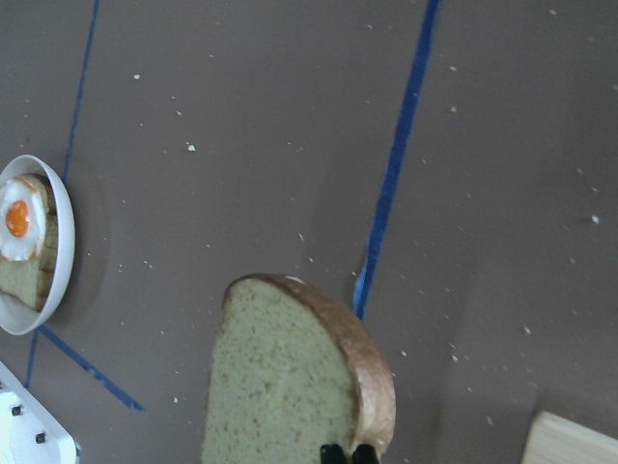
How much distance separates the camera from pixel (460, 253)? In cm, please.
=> 24.9 centimetres.
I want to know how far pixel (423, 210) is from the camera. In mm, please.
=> 263 millimetres.
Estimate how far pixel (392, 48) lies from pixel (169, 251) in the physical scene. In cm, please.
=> 24.8 centimetres.
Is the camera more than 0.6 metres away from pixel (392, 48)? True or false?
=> False.
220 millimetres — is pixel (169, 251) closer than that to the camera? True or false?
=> False.
